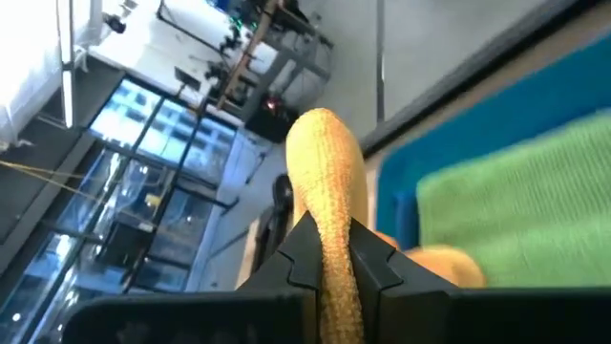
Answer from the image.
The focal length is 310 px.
**Give the depth of the surface at (590, 225) relative to the camera.**
12 cm.

**Which object has the greater depth, the surface at (222, 232) or the surface at (339, 66)?**
The surface at (222, 232).

**How much distance separates the camera from the surface at (39, 50)?**
332 cm.

